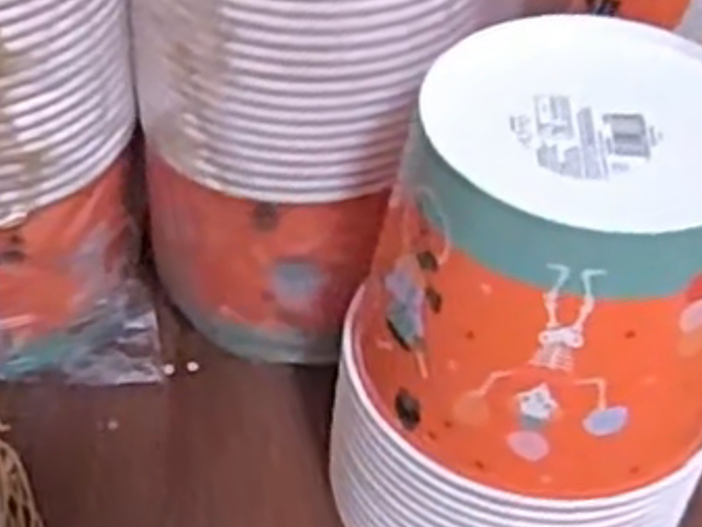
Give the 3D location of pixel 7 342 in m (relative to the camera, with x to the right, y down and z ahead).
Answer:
(-0.186, 0.043, 0.631)

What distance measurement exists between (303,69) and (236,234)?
10.4 cm

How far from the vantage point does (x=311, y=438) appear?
24.83 inches

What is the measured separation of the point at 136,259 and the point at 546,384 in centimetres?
27.2

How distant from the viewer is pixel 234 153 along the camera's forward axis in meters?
0.549

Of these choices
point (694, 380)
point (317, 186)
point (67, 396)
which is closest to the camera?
point (694, 380)

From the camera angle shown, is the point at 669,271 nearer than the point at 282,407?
Yes

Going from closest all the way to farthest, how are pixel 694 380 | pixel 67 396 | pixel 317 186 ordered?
pixel 694 380 < pixel 317 186 < pixel 67 396

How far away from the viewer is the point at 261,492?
604 mm

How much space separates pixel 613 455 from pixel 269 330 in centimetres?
21.4

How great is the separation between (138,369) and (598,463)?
0.266m

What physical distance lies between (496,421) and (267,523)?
0.161 meters

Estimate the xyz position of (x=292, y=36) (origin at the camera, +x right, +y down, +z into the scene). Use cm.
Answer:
(-2.5, -9.6, 51.3)

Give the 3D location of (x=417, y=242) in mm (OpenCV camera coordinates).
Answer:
(25, -8, 471)

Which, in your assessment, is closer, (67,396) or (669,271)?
(669,271)

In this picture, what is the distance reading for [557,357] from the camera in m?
0.455

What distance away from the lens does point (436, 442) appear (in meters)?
0.502

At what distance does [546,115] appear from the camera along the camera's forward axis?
1.582 ft

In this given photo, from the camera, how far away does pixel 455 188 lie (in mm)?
441

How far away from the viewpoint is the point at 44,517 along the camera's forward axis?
0.578 metres

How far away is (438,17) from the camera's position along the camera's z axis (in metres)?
0.516

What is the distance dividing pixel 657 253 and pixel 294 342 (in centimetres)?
25.9

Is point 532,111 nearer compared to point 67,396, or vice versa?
point 532,111
